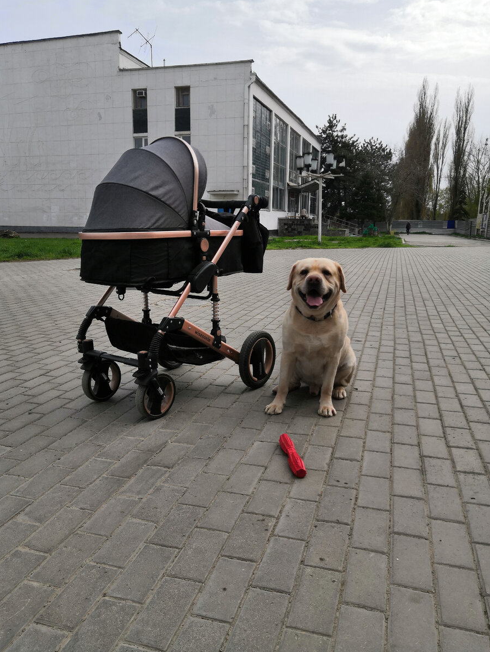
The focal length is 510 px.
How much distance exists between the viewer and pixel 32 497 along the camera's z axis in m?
3.01

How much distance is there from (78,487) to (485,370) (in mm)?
4465

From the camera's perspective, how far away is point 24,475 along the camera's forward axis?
10.7ft

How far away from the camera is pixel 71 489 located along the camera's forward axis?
3.11m

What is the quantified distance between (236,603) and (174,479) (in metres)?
1.15

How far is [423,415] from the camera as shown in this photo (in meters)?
4.30

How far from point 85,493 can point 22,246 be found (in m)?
22.2

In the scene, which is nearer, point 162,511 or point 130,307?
point 162,511

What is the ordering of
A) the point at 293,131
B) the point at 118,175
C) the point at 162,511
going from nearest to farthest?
the point at 162,511, the point at 118,175, the point at 293,131

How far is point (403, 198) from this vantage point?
67097mm

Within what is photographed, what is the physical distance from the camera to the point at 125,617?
6.89 feet

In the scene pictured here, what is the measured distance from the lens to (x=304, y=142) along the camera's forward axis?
53.0m

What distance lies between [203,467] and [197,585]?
1.12 meters

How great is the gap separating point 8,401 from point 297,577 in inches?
130

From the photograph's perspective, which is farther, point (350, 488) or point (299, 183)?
point (299, 183)

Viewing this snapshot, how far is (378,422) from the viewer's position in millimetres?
4135

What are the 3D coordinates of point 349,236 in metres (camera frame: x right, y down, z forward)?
(7.91, -6.77, 38.39)

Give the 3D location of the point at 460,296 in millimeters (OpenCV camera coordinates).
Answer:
(4737, -658, 11126)

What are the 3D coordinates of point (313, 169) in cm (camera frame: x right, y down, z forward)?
(381, -872, 2808)

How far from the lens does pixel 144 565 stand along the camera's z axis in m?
2.42

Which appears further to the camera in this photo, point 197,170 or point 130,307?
point 130,307

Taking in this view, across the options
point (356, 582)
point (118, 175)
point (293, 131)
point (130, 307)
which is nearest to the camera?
point (356, 582)

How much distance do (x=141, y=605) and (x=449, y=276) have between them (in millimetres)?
14651
